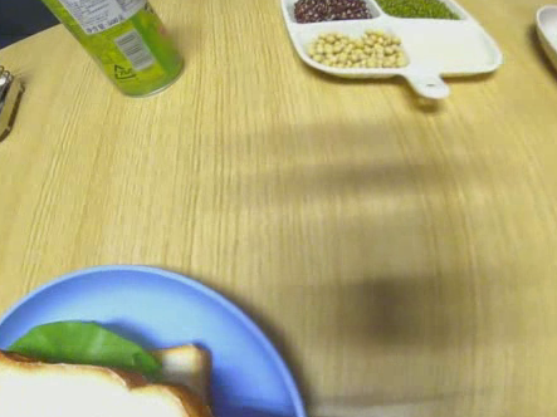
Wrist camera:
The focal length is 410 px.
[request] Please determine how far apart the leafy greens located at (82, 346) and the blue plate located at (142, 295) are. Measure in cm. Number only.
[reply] 4.4
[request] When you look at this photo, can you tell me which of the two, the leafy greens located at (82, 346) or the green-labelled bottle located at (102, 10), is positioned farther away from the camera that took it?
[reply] green-labelled bottle
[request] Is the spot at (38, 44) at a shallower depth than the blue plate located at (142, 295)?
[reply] Nope.
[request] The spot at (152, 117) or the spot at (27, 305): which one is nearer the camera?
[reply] spot at (27, 305)
